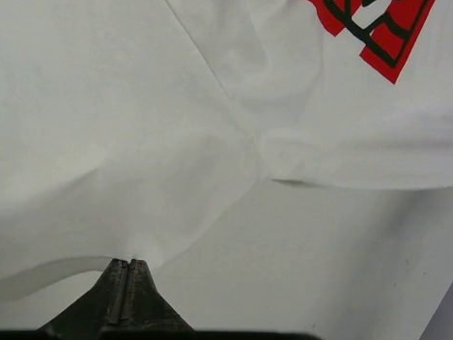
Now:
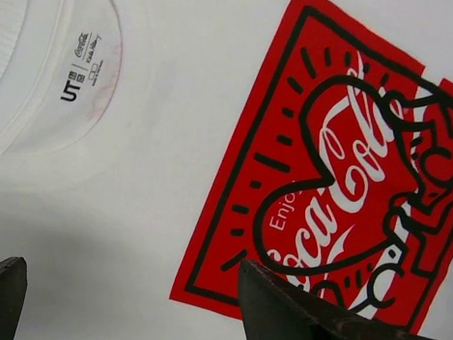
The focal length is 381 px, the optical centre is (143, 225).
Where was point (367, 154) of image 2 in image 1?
out of view
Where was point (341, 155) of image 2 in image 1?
out of view
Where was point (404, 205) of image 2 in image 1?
out of view
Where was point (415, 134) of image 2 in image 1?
out of view
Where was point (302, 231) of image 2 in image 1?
out of view
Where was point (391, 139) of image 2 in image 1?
out of view
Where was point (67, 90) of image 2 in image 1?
out of view
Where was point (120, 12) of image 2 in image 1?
out of view
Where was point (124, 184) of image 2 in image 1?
out of view
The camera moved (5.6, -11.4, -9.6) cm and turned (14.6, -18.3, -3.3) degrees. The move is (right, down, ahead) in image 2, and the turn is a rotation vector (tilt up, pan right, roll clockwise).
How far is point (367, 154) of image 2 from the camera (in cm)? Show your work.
Same point in image 1: out of view, so can't triangulate
Depth by eye ≈ 31.6 cm
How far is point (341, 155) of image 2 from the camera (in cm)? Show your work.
Same point in image 1: out of view, so can't triangulate
Depth by eye ≈ 31.1 cm
